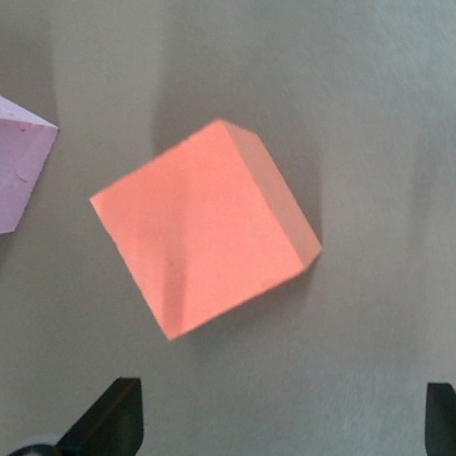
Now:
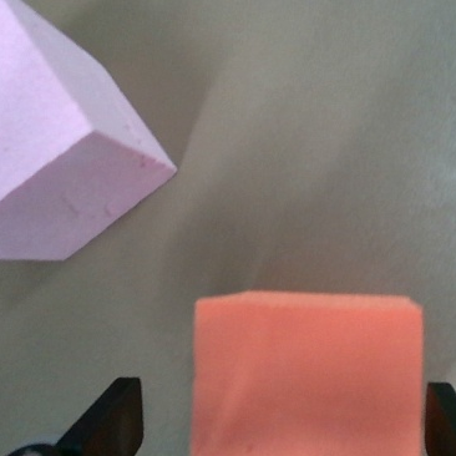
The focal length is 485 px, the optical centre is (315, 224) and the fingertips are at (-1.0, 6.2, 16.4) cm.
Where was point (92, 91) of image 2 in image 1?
out of view
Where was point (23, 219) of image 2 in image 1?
out of view
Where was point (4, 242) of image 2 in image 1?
out of view
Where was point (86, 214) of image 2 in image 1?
[4, 185]
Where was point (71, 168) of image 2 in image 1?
out of view
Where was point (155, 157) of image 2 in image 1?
[30, 122]
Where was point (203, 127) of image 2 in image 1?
[61, 87]
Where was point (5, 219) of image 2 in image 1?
out of view
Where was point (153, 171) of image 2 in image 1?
[37, 133]
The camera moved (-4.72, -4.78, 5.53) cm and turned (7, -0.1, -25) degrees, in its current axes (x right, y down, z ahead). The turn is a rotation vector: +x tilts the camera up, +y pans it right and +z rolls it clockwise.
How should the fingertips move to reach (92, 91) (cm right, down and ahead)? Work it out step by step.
Match in image 1: out of view, so can't triangulate
Depth by eye ≈ 16.1 cm
Right of the camera = (x - centre x) × depth / focal length = (92 - 315) × 16.1 / 485 = -7.4 cm
Down from the camera = (y - centre y) × depth / focal length = (91 - 224) × 16.1 / 485 = -4.4 cm
Offset = (right, down, depth) - fingertips = (-7.4, -4.4, 16.1) - (-1.0, 6.2, 16.4) = (-6.4, -10.6, -0.3) cm
Between the fingers? no
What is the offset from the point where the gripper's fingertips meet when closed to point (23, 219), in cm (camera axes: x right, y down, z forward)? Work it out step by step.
Match in image 1: out of view, so can't triangulate
Depth by eye ≈ 15.1 cm
Right of the camera = (x - centre x) × depth / focal length = (23 - 315) × 15.1 / 485 = -9.1 cm
Down from the camera = (y - centre y) × depth / focal length = (219 - 224) × 15.1 / 485 = -0.2 cm
Offset = (right, down, depth) - fingertips = (-9.1, -0.2, 15.1) - (-1.0, 6.2, 16.4) = (-8.1, -6.4, -1.3) cm
Between the fingers? no
